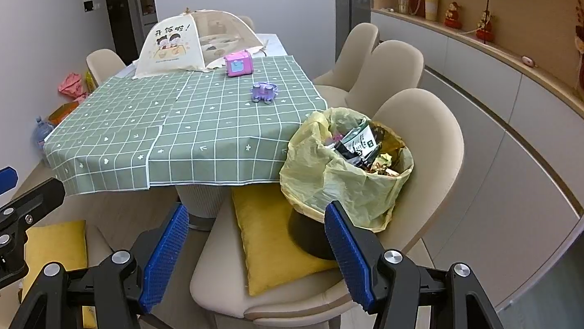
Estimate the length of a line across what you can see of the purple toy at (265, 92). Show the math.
Real size ≈ 6.9 cm
Edge pixels: (251, 90), (276, 94)
Size in the image = √((276 - 251)² + (94 - 90)²) = 25 px
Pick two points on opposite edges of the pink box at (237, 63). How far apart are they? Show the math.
Real size ≈ 9.3 cm
Edge pixels: (226, 65), (252, 61)
Size in the image = √((252 - 226)² + (65 - 61)²) = 26 px
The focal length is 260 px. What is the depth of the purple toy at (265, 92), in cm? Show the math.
Depth = focal length × real size / size in the image = 260 × 6.9 / 25 = 71.8 cm
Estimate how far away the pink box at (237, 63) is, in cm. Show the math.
Depth = focal length × real size / size in the image = 260 × 9.3 / 26 = 93.0 cm
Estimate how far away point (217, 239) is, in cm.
73.2
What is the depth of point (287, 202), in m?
0.66
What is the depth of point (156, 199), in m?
1.49
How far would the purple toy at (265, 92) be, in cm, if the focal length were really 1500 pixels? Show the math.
Depth = focal length × real size / size in the image = 1500 × 6.9 / 25 = 414.0 cm
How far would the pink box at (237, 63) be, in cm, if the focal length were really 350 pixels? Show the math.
Depth = focal length × real size / size in the image = 350 × 9.3 / 26 = 125.2 cm
